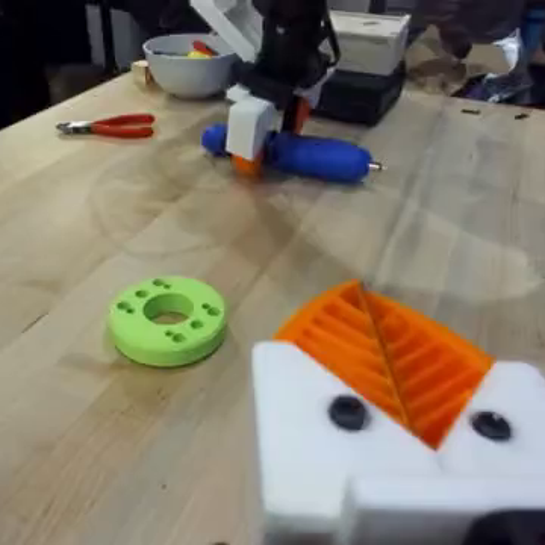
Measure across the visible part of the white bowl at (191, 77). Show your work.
Physical size ≈ 12.6 cm
Edge pixels: (149, 65), (232, 65)
Size in the image = 232 - 149 = 83 px
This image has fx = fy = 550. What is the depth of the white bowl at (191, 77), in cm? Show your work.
Depth = focal length · physical size / size in the image = 550 · 12.6 / 83 = 83.5 cm
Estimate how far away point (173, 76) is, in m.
0.828
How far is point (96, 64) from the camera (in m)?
2.714
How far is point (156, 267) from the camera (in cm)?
49.9
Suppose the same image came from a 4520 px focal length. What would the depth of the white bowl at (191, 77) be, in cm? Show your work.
Depth = focal length · physical size / size in the image = 4520 · 12.6 / 83 = 686.2 cm
